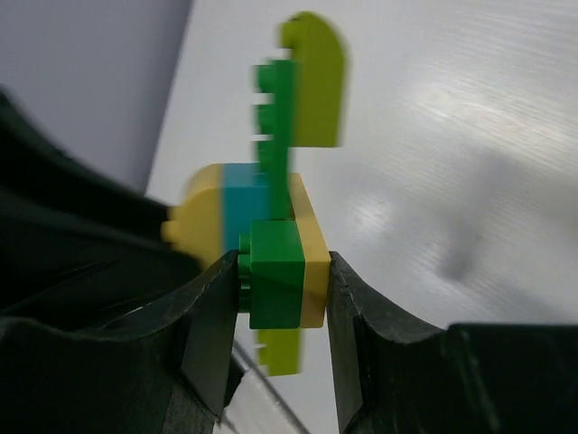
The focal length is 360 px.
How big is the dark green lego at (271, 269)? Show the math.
True size: about 4.3 cm
Edges: (271, 221), (271, 328)
Size in the image = 328 - 221 = 107 px
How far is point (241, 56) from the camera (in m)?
0.450
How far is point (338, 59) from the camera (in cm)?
12.5
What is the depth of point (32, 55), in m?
0.468
